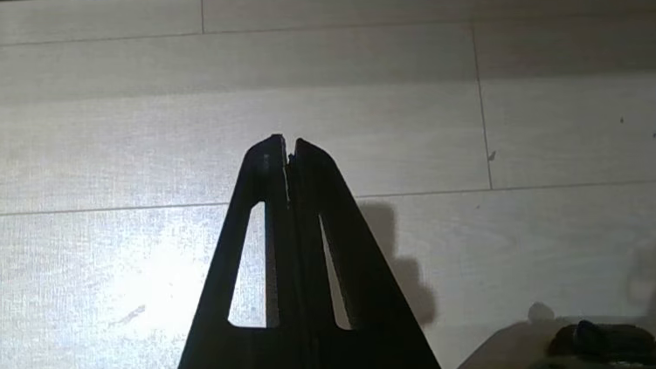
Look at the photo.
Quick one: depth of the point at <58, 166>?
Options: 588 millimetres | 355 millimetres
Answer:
588 millimetres
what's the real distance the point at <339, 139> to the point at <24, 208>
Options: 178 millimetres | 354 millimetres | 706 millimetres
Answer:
354 millimetres
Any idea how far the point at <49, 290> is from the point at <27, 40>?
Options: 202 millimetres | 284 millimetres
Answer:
284 millimetres
